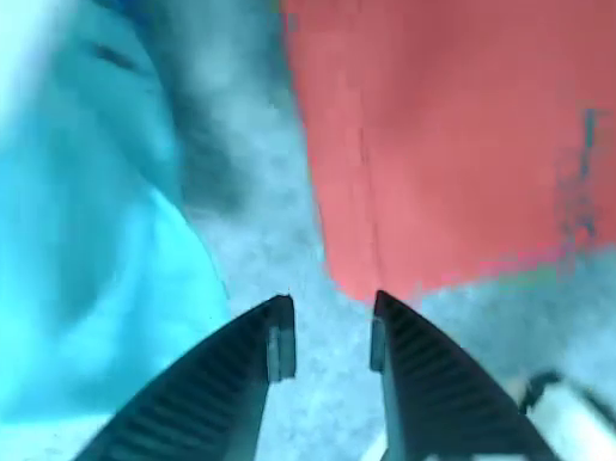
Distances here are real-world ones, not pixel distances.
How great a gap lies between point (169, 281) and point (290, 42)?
7.2cm

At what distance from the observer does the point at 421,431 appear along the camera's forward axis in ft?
0.284

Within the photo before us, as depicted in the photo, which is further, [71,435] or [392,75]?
[71,435]

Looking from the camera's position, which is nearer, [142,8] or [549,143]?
[142,8]

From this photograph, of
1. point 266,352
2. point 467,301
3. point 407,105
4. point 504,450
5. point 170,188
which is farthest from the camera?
point 467,301

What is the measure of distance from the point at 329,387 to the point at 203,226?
0.088 metres

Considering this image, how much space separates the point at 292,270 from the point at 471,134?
7.5cm

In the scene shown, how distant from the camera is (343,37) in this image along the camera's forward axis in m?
0.149

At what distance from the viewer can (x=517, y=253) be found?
194 millimetres

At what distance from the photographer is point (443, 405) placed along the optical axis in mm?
92

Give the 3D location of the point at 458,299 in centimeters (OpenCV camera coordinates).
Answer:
(5.7, 2.6, 20.3)

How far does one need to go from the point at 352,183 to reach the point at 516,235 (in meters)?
0.064

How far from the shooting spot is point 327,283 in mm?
193

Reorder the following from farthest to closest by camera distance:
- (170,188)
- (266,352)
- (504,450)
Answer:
(170,188) → (266,352) → (504,450)

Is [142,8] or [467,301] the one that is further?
[467,301]

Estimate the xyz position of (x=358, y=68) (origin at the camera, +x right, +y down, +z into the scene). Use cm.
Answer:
(1.4, -4.6, 15.4)

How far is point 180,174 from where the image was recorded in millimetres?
167

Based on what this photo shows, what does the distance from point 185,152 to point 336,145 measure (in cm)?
4.6

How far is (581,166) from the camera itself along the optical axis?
17.7 centimetres

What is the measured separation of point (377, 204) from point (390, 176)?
0.011 m

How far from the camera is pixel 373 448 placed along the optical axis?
24.0cm

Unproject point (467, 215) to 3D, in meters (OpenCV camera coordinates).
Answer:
(0.054, -0.005, 0.183)

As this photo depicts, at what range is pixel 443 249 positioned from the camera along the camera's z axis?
0.623ft
